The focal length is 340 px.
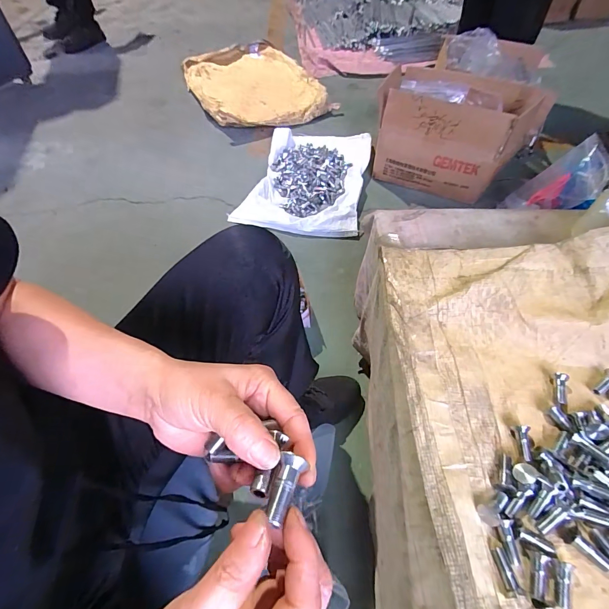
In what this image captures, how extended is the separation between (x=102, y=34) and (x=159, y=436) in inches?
108.59

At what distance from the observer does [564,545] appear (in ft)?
1.041

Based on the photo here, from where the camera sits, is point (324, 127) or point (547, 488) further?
point (324, 127)

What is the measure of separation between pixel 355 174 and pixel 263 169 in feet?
1.105

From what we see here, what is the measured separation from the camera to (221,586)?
15.7 cm

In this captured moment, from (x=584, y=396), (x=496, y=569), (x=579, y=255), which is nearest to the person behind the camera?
(x=496, y=569)

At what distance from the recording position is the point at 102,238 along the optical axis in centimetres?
106.6

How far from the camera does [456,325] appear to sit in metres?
0.445

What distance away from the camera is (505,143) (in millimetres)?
946

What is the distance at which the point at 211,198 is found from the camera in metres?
1.141

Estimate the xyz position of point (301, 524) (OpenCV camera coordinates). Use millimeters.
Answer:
(-1, 111, 172)

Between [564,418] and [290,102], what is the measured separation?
1.581 meters

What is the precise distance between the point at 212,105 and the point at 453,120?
110.6 centimetres

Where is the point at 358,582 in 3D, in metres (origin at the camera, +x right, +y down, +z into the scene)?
(0.086, 0.445, 0.548)

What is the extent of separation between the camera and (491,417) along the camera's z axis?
382 millimetres

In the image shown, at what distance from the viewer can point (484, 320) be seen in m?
0.448

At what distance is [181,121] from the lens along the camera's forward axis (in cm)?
143.3

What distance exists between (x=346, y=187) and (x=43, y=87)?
1.720m

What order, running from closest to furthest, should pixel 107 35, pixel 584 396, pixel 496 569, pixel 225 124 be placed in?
pixel 496 569 → pixel 584 396 → pixel 225 124 → pixel 107 35

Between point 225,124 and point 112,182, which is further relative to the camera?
point 225,124

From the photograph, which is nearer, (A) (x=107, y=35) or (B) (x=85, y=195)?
(B) (x=85, y=195)

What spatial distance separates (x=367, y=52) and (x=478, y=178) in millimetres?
1328

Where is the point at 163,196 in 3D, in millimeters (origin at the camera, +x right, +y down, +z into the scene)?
(-473, -362, 1152)
